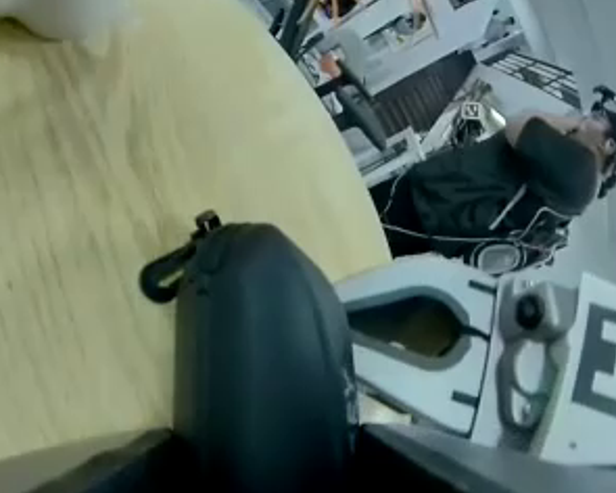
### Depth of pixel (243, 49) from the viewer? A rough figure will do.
281 mm

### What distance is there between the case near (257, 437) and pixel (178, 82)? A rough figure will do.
196 mm

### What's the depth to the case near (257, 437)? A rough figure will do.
87 mm

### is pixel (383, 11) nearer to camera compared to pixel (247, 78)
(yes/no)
no

